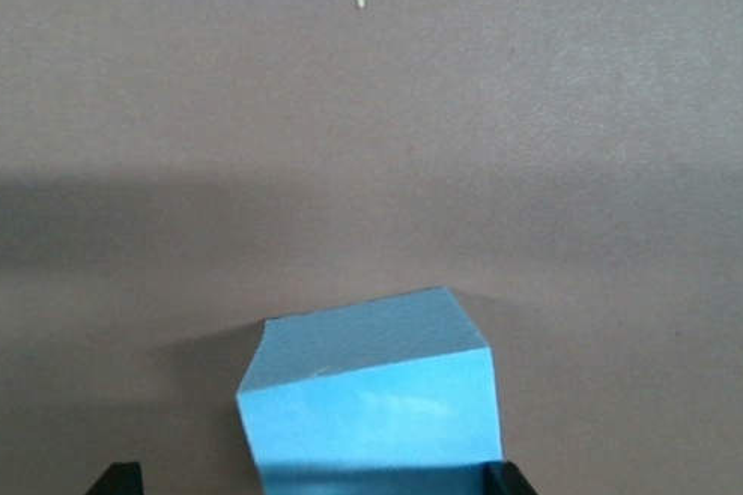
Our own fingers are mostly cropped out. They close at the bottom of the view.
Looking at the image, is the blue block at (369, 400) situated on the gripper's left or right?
Right

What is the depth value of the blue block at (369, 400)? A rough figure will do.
135 millimeters

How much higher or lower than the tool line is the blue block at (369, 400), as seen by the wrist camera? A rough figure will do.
30 millimeters up

